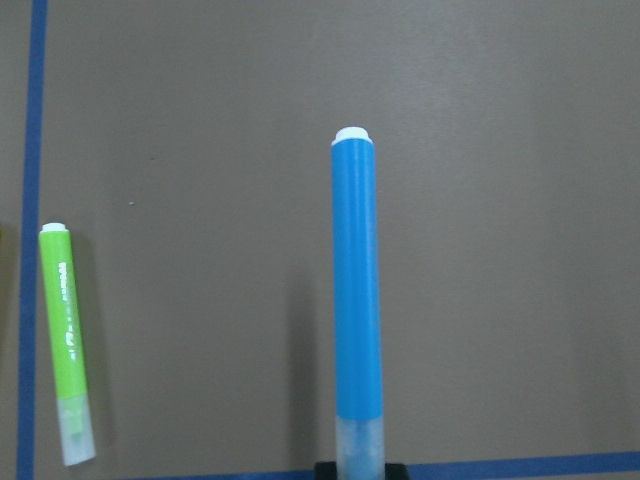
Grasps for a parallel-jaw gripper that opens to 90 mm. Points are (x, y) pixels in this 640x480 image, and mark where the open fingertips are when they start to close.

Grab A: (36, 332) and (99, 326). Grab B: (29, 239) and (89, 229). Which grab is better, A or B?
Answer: A

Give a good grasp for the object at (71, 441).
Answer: [[36, 337], [98, 326]]

